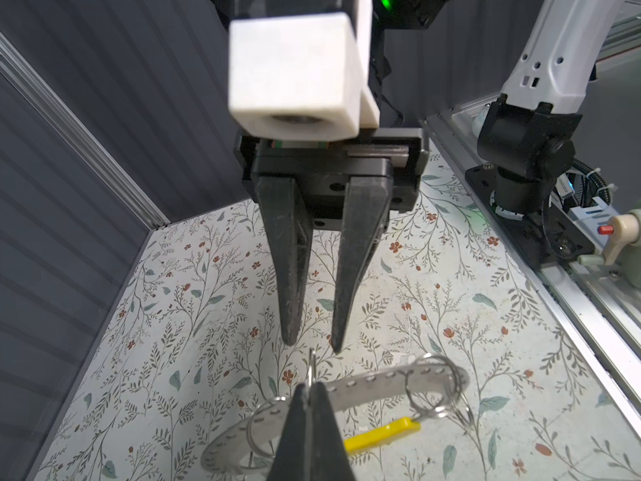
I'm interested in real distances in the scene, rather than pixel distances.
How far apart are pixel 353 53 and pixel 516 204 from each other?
15.88 inches

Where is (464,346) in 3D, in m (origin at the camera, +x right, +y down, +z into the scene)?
(0.162, 0.113, 0.327)

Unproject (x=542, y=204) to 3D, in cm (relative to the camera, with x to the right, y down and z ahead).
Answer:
(28.7, -4.5, 37.7)

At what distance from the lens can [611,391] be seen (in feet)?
0.878

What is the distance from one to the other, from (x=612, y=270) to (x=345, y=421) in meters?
0.335

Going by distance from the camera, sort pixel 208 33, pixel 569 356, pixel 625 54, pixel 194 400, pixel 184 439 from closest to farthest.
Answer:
pixel 569 356 → pixel 184 439 → pixel 194 400 → pixel 208 33 → pixel 625 54

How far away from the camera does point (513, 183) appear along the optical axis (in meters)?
0.368

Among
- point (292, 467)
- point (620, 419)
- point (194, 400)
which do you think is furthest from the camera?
point (194, 400)

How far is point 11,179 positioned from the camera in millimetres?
473

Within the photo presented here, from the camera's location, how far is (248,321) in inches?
17.40

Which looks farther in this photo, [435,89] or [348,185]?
[435,89]

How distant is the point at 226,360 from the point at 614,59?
2.894 ft

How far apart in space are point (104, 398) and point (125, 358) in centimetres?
5.9

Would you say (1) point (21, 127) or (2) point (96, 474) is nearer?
(2) point (96, 474)

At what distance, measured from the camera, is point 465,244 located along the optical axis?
0.410m

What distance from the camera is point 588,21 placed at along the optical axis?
0.263 m

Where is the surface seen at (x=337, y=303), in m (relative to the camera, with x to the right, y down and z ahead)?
(0.008, 0.028, 0.135)

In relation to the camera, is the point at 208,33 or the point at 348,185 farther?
the point at 208,33

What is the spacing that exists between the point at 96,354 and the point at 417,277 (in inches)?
22.79

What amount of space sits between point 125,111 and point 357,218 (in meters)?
0.679

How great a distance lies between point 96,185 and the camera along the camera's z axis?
63.3 centimetres

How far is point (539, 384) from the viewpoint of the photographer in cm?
28.6

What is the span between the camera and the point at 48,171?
53.7 centimetres
